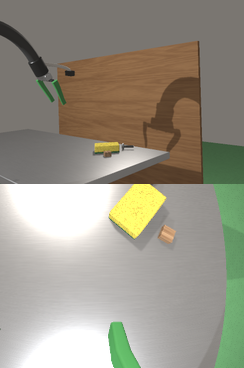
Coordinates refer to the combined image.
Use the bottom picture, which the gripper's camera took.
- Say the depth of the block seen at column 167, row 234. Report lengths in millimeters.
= 353
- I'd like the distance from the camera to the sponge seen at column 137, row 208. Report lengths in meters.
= 0.328
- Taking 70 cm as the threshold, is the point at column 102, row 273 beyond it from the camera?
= No
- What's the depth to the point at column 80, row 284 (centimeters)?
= 35.0
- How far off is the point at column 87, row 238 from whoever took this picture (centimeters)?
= 34.9
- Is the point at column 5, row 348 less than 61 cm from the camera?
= Yes
